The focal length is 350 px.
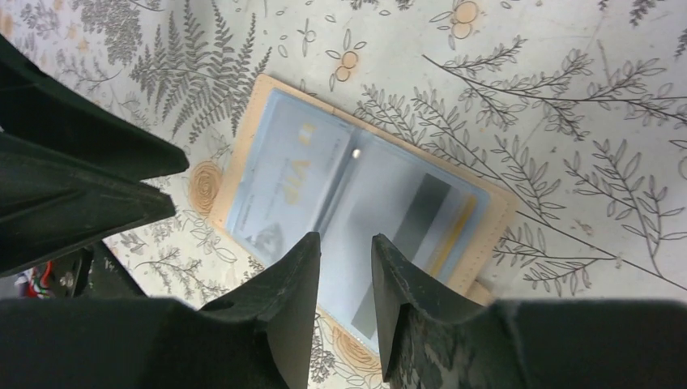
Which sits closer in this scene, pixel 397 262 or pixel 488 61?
pixel 397 262

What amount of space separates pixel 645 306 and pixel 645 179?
4.88 inches

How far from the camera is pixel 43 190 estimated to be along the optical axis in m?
0.142

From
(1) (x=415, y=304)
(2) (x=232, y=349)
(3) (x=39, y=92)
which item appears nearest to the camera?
(2) (x=232, y=349)

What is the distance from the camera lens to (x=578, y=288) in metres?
0.137

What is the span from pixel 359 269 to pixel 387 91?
0.093 meters

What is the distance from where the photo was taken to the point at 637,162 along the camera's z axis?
127mm

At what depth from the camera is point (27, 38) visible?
1.306 feet

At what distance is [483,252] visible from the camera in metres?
0.155

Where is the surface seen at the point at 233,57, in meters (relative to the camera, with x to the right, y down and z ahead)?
(-0.075, -0.093, 0.230)

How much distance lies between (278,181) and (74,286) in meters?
0.266

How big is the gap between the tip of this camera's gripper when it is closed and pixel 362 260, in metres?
0.039

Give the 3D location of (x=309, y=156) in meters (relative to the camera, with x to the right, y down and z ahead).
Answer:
(-0.022, -0.024, 0.200)

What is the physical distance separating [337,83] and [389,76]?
1.20 inches

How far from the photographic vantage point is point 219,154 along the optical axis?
0.240 m

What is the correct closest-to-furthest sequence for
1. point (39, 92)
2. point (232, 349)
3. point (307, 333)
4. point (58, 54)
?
point (232, 349)
point (307, 333)
point (39, 92)
point (58, 54)

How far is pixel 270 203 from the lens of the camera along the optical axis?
0.216 metres

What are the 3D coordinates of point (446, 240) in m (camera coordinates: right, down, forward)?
(0.046, 0.019, 0.162)

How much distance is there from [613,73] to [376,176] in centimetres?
10.5

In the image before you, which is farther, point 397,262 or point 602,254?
point 602,254

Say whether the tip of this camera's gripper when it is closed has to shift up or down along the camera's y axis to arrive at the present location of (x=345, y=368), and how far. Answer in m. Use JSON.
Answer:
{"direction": "down", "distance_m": 0.075}

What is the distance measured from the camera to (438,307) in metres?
0.073

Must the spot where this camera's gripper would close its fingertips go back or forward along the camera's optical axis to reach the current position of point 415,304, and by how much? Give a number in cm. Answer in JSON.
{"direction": "back", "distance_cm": 7.5}

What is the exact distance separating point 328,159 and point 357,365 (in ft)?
0.369

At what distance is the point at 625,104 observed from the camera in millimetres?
128

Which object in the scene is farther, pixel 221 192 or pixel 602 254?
pixel 221 192

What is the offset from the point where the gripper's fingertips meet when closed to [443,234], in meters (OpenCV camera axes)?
(0.046, -0.002, 0.013)
